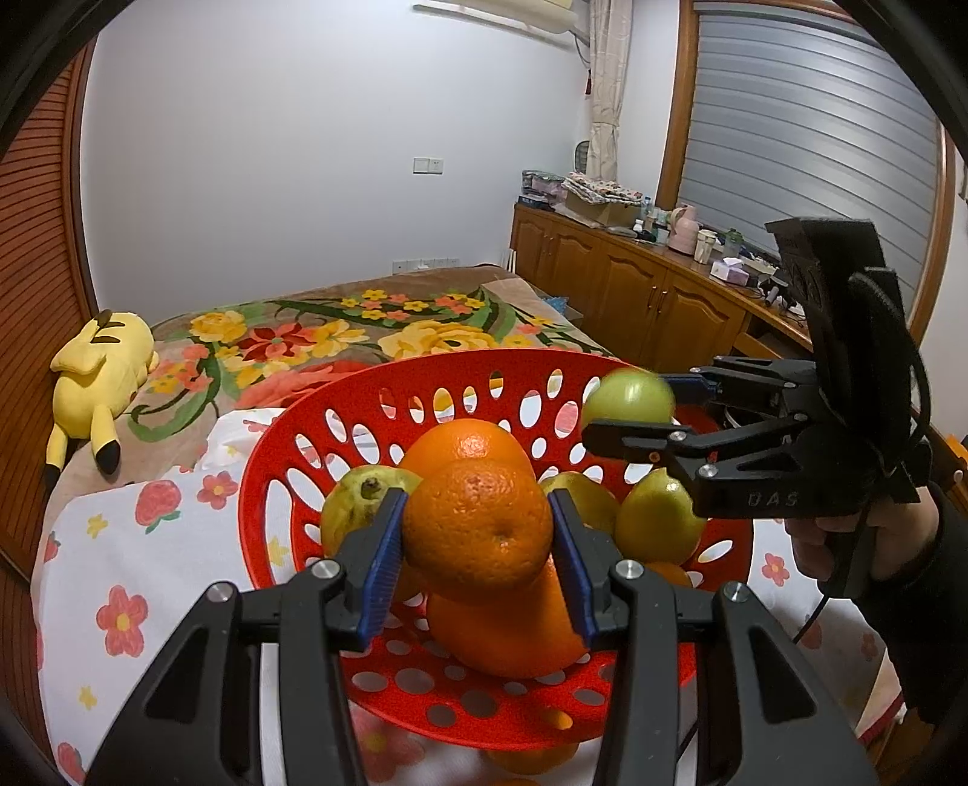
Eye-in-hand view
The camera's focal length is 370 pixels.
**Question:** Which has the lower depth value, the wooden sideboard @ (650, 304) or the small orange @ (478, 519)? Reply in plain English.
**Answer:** When the wooden sideboard @ (650, 304) and the small orange @ (478, 519) are compared by distance to the camera, the closer is the small orange.

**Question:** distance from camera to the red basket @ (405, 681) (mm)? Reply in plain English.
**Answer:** The red basket @ (405, 681) is at a depth of 106 mm.

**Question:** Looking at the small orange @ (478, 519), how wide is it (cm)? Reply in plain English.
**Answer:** A grasp on the small orange @ (478, 519) requires a jaw opening of about 4.1 cm.

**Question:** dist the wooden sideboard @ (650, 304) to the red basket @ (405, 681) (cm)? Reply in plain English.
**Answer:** As the crow flies, the wooden sideboard @ (650, 304) to the red basket @ (405, 681) is 157.5 cm.

